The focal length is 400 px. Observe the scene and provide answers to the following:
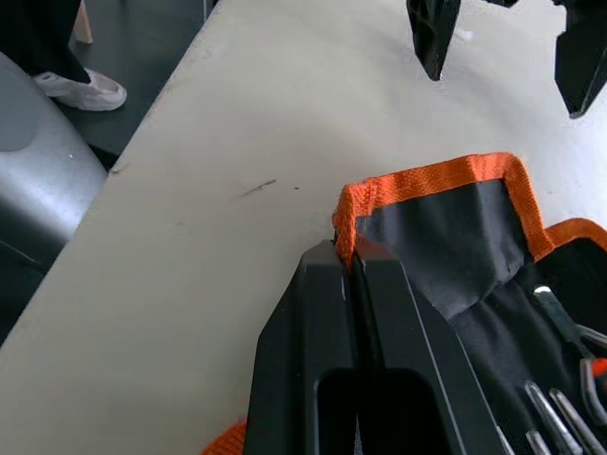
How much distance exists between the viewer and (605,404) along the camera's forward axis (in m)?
0.128

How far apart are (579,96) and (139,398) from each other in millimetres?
210

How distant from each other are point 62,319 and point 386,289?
0.249 ft

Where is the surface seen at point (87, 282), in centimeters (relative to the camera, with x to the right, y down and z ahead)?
(-5.4, 1.4, 9.9)

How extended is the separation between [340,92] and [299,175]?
6.4 cm

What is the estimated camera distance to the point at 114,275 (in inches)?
3.99

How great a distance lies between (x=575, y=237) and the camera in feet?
0.539

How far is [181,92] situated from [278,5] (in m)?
0.092

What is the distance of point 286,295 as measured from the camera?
0.247 feet

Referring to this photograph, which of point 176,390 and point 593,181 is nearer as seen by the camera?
point 176,390

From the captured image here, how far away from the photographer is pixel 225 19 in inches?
7.10

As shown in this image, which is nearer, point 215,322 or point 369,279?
point 369,279

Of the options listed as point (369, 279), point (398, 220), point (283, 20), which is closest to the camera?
point (369, 279)

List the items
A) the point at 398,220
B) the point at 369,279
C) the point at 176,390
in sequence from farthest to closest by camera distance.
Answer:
the point at 398,220 → the point at 176,390 → the point at 369,279

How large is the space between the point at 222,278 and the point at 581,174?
0.221 meters

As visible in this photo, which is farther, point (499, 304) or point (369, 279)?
point (499, 304)

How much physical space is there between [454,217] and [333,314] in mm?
85

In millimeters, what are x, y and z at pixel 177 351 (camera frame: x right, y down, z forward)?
(-30, 30, 96)

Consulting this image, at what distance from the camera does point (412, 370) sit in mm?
57

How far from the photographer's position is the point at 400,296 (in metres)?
0.067

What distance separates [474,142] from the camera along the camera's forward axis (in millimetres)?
202

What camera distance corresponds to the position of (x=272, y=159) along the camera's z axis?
141 millimetres

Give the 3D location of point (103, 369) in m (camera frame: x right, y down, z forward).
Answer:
(-0.045, 0.032, 0.089)
